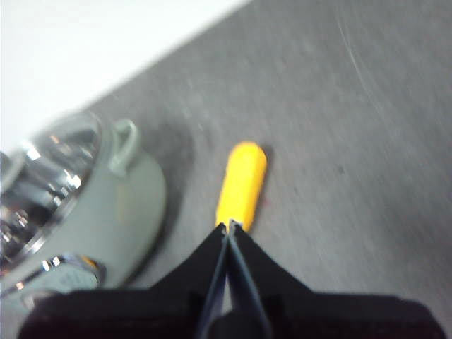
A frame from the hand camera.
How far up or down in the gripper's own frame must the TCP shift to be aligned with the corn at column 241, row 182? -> It's 7cm down in the gripper's frame.
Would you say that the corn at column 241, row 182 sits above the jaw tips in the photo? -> Yes.
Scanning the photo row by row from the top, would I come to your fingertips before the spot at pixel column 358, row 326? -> Yes.
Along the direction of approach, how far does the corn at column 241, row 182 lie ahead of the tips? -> 22cm.
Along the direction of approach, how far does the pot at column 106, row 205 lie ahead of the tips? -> 20cm.
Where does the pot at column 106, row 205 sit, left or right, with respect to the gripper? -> Easy: left.
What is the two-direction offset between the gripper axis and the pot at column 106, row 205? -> You'd move 13cm to the left and 9cm down.
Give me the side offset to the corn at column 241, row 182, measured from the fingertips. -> It comes to 1cm to the right.
